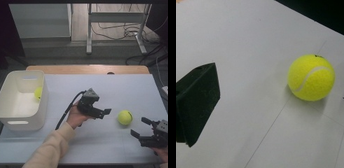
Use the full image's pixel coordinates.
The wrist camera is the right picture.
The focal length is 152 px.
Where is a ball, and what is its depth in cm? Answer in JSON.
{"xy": [312, 77], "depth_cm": 19.0}
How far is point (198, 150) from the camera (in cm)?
16.3
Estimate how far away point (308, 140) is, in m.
0.198
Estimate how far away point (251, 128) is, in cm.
19.1
